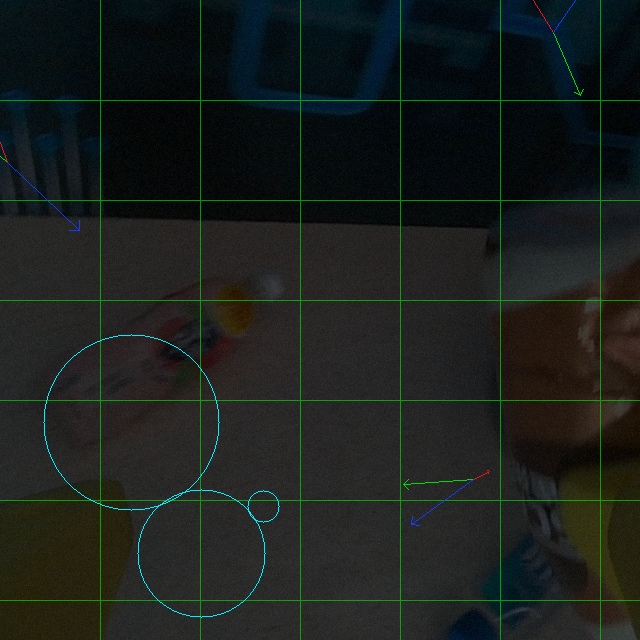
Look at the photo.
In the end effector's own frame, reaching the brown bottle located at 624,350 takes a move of 4.7 centimetres right, 1.8 centimetres up and 2.3 centimetres forward.
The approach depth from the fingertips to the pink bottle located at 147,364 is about 28.8 centimetres.
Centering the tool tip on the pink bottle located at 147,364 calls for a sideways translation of 16.5 centimetres left.
